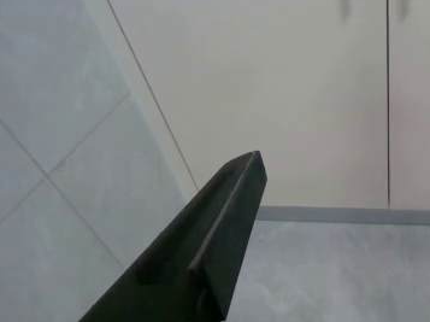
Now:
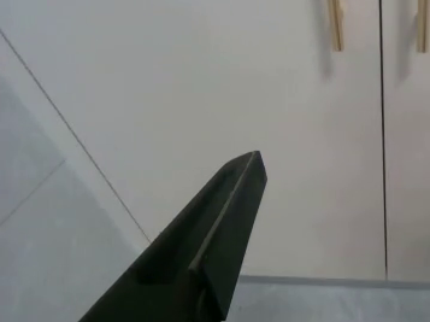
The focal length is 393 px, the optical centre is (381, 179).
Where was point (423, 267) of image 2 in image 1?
[420, 194]
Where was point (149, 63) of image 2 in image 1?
[210, 4]
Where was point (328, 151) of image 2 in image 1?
[344, 81]
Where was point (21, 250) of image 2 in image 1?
[101, 158]
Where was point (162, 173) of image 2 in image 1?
[208, 103]
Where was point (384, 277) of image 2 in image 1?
[387, 206]
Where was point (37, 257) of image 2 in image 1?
[111, 167]
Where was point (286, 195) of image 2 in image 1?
[308, 124]
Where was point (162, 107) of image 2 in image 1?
[215, 42]
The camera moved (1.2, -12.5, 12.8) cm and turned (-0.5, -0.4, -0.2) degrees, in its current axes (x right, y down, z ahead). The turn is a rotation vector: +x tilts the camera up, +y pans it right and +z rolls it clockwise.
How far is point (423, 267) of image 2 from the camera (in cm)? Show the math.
Same point in image 1: (420, 194)
Lens distortion: small
With the camera's turn undone = (420, 194) rotated by (0.5, 0.4, 0.2) degrees = (423, 191)
Shift in y = 191 - 267 = -76 px
Pixels from centre = 191 - 179 = 12 px
Depth = (focal length · move down - pixels from centre · move ahead) / shift = (393 · (-12.5) - 12 · 12.8) / (-76) = (-4912.5 - 153.6) / (-76) = -5066.1 / (-76) = 66.7 cm
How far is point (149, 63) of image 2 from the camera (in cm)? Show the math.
Same point in image 1: (210, 4)
Lens distortion: small
With the camera's turn undone = (210, 4) rotated by (0.5, 0.4, 0.2) degrees = (213, 0)
Shift in x = 213 - 149 = 64 px
Pixels from centre = 213 - 381 = -168 px
Depth = (focal length · move right - pixels from centre · move ahead) / shift = (393 · 1.2 - (-168) · 12.8) / 64 = (471.6 - (-2150.4)) / 64 = 2622 / 64 = 41.0 cm
